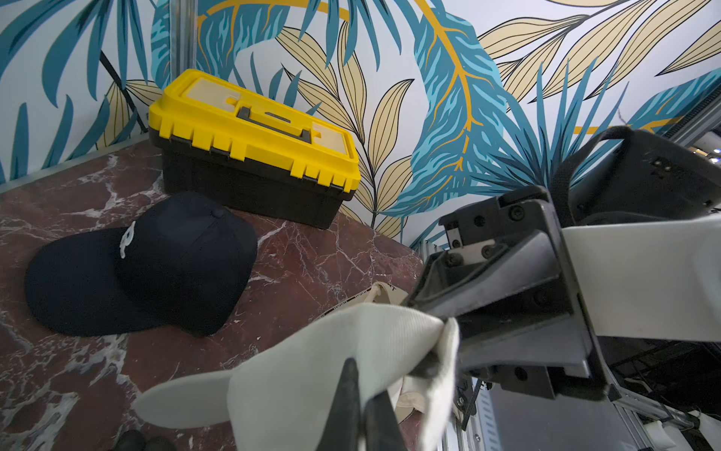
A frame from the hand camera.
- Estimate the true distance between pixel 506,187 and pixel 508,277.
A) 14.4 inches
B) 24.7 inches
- B
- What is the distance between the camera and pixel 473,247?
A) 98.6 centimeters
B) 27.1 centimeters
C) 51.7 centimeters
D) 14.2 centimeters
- D
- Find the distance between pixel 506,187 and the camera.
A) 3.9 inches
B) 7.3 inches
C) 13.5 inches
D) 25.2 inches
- D
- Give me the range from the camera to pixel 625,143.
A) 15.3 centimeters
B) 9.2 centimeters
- A
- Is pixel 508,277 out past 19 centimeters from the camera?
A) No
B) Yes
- A
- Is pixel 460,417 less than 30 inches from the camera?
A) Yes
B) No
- A
